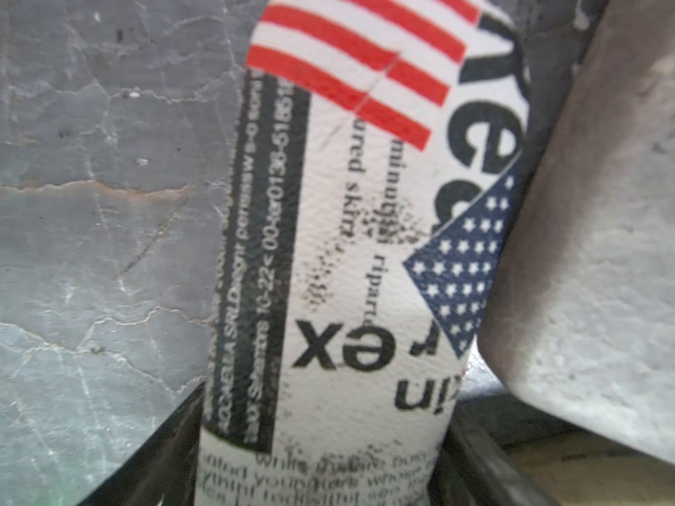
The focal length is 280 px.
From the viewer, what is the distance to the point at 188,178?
8.7cm

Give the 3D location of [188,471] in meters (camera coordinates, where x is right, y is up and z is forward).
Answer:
(-0.039, -0.053, 0.073)

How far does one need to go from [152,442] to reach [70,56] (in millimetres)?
105

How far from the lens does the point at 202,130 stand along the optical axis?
0.084m

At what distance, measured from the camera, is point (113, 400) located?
0.340 ft

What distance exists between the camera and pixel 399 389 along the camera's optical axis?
0.063 metres

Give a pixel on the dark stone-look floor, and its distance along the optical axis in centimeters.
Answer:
[42, 219], 8.9 centimeters

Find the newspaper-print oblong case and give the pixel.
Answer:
(341, 262)

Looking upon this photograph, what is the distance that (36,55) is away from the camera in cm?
7.8

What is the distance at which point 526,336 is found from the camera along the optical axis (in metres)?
0.068

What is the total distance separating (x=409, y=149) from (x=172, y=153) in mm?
73

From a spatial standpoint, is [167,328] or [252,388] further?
[167,328]

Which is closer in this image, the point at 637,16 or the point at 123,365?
the point at 637,16

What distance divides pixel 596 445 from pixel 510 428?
0.022 m

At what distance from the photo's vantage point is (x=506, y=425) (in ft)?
0.349

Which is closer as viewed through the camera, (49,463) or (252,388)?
(252,388)

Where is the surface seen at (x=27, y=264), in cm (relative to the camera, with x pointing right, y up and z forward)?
(-11.0, -0.4, 9.2)

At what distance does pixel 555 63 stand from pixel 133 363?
163mm

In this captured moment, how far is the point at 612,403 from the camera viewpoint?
70mm
